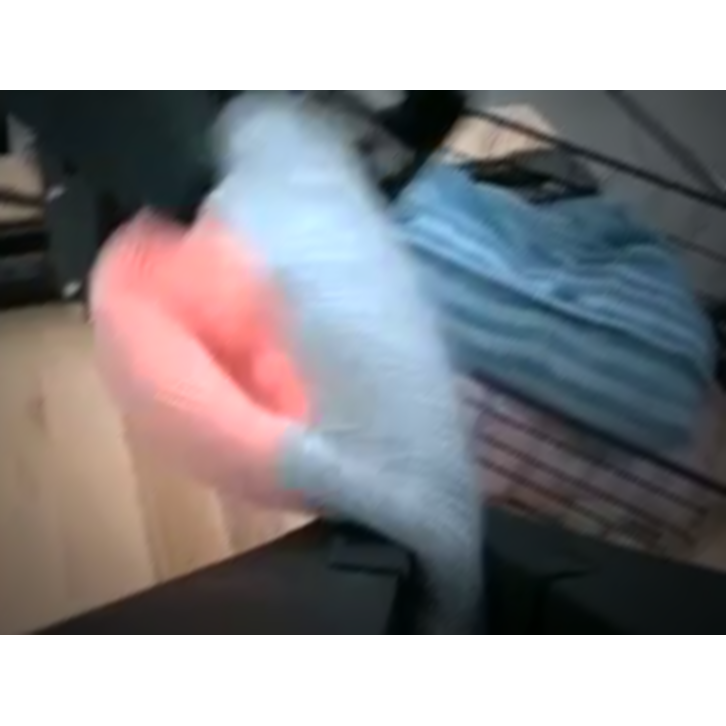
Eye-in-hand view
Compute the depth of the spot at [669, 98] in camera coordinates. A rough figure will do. 284 cm.
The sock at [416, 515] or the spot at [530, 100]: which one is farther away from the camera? The spot at [530, 100].
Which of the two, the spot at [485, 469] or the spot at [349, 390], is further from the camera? The spot at [485, 469].
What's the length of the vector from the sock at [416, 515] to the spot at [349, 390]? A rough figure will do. 2 cm.
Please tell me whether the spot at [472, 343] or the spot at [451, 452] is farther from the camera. The spot at [472, 343].
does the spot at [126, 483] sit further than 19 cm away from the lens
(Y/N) Y.
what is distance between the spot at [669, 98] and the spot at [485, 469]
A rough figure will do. 283 cm.
